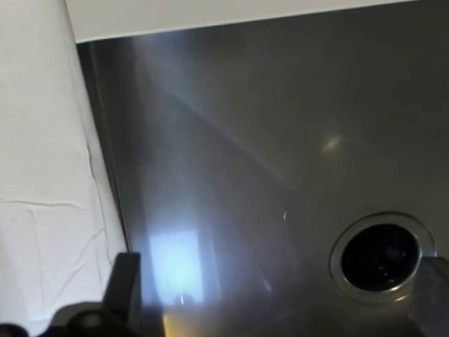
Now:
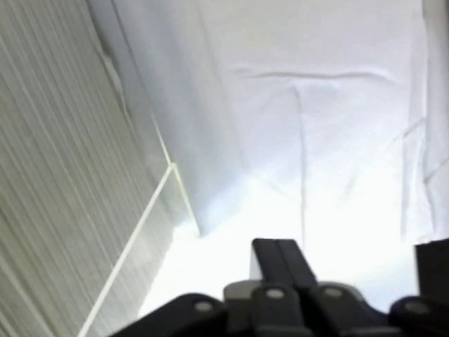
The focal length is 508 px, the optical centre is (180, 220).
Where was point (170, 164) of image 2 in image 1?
out of view
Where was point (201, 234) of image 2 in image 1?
out of view
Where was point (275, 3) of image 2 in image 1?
[41, 280]
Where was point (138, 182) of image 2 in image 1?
out of view
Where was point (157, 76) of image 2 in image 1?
out of view
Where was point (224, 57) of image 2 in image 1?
[15, 299]
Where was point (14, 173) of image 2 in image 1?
out of view
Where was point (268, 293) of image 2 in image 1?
on the gripper
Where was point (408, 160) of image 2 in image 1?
out of view
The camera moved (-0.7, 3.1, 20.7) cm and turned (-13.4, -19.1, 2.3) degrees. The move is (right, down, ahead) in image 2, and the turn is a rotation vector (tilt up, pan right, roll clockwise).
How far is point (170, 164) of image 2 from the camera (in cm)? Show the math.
Same point in image 1: out of view, so can't triangulate
Estimated depth ≈ 24.3 cm
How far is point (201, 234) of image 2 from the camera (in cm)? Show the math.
Same point in image 1: out of view, so can't triangulate
Estimated depth ≈ 26.7 cm
